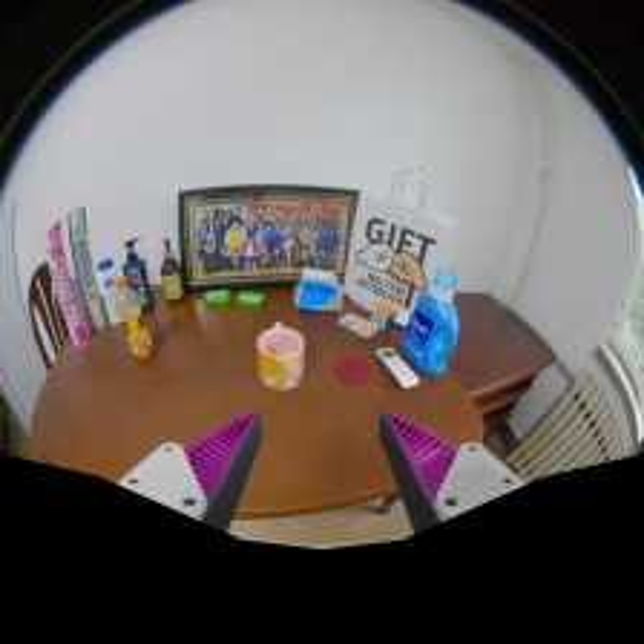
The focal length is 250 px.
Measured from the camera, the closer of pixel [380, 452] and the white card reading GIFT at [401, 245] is pixel [380, 452].
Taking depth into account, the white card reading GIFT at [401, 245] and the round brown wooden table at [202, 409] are 63 centimeters apart.
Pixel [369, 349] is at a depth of 64 centimeters.
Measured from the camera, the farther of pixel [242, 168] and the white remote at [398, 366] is pixel [242, 168].
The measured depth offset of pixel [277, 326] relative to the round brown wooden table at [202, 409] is 12 centimeters.
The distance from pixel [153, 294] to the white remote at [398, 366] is 84 centimeters.
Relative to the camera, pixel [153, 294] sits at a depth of 76 centimeters.
